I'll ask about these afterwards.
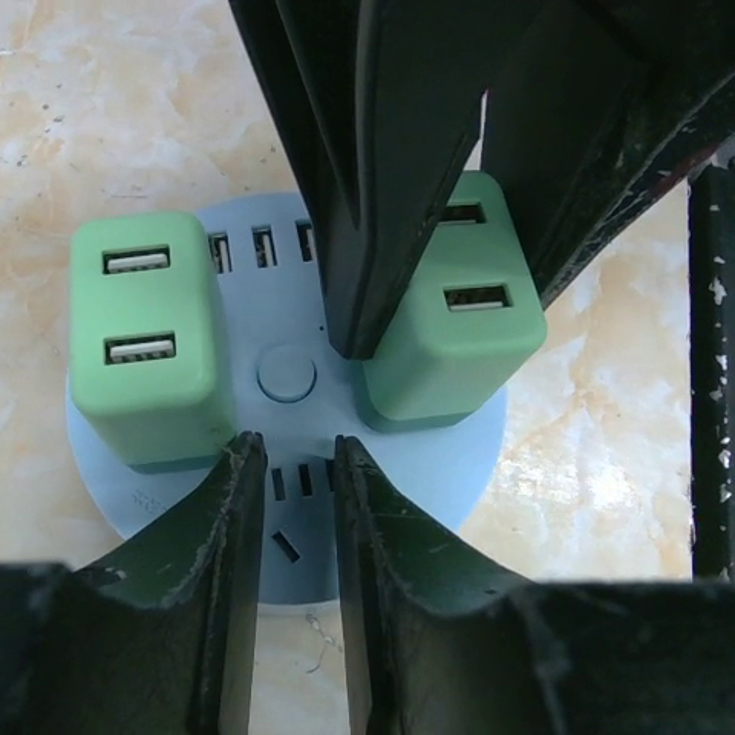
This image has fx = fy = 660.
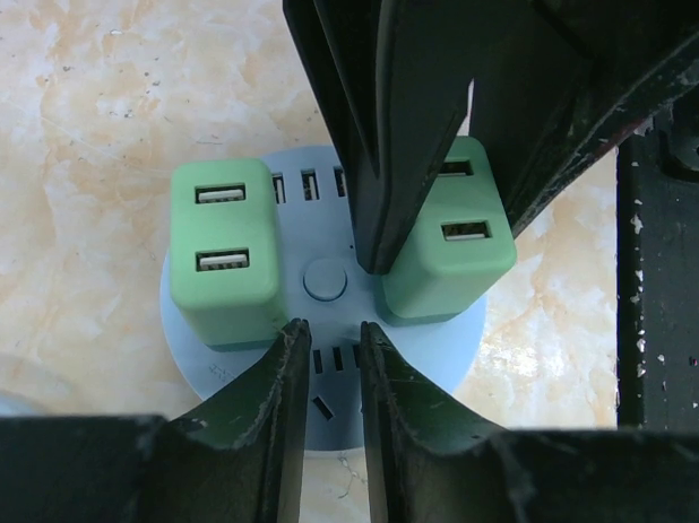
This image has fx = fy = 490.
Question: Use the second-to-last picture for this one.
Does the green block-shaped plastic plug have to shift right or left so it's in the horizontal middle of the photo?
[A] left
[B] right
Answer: [B] right

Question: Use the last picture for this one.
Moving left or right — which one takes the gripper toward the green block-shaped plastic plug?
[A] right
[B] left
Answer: [A] right

